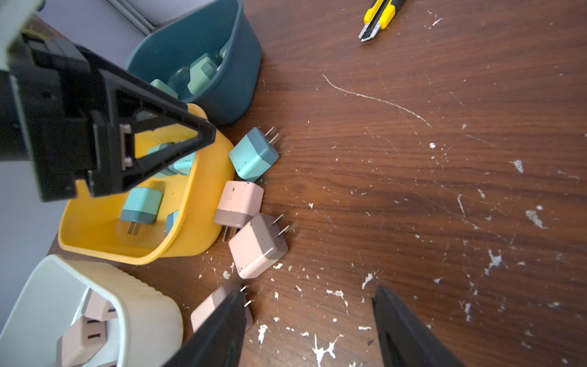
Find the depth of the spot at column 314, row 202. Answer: about 8.5 in
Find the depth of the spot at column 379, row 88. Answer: about 9.2 in
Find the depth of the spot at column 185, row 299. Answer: about 9.5 in
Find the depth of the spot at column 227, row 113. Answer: about 10.8 in
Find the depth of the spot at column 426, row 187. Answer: about 7.0 in
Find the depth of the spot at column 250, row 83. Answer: about 11.6 in
